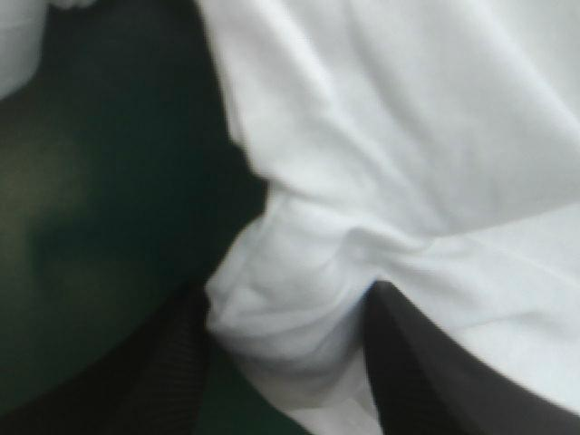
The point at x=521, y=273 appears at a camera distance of 135 millimeters.
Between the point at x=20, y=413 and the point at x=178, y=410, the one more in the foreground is the point at x=20, y=413.
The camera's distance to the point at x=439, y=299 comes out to 128 millimeters.
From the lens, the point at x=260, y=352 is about 109 millimeters away.
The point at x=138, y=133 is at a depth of 109 millimeters.
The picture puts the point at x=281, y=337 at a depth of 108 millimeters.
